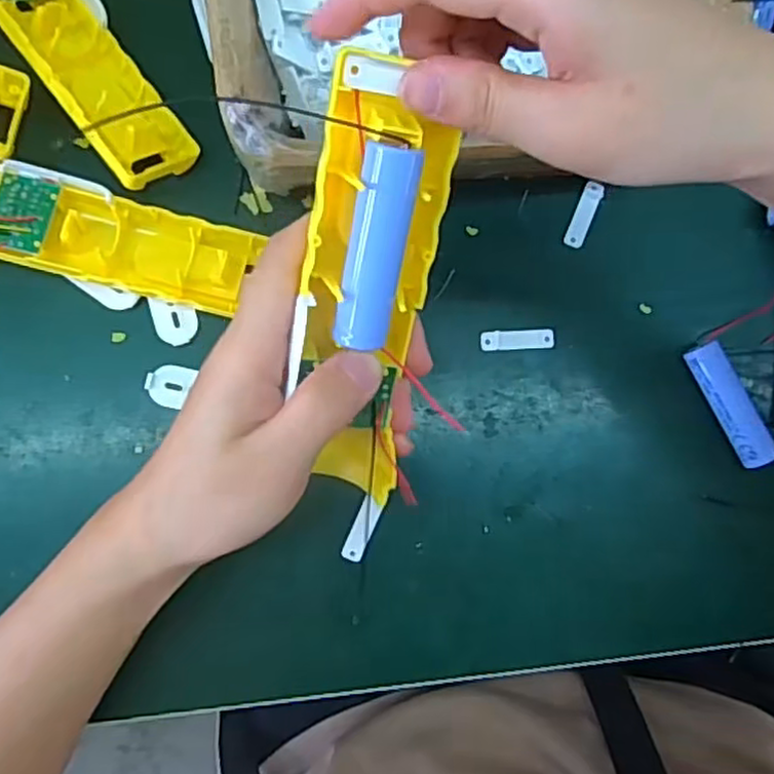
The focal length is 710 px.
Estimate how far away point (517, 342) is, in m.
0.360
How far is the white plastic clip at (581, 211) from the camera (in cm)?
37.3
